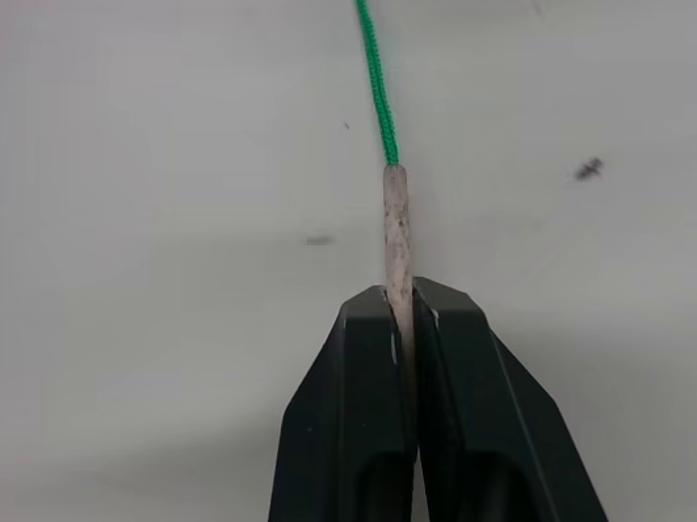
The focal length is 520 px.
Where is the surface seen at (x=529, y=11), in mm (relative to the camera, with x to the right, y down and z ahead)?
(45, -62, 127)

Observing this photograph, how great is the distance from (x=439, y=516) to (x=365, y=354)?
2.6cm

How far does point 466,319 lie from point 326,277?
0.035 metres

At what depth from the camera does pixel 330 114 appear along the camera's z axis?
114mm

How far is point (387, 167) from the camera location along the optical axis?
0.338ft

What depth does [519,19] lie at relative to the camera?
125 mm

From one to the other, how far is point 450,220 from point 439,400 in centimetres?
4.5

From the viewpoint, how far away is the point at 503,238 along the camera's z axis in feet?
0.339

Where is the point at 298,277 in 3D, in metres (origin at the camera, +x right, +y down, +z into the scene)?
(-0.010, 0.003, 0.103)

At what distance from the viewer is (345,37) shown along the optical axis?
12.2 centimetres

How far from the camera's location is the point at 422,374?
7.9 centimetres

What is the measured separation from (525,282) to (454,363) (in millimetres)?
40

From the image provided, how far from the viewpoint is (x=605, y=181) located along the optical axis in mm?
112

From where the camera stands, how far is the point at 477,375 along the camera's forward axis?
6.6cm

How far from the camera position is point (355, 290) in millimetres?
100

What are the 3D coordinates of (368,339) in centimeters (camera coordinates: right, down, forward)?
(0.3, 1.1, 7.2)
